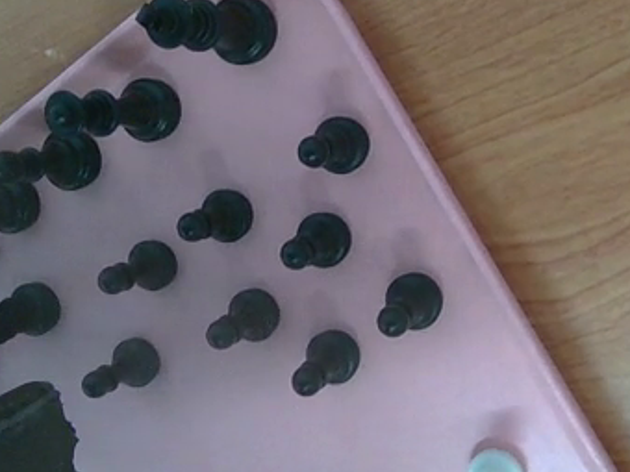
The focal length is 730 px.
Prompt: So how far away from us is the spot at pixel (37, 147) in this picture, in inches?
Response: 9.6

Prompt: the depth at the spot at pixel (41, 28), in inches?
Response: 9.5

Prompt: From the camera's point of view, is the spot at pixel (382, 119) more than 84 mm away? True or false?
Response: true

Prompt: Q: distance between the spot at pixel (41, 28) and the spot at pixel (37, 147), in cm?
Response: 3.8

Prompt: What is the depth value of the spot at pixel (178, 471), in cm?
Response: 25.1

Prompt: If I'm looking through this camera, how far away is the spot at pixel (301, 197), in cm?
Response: 21.1

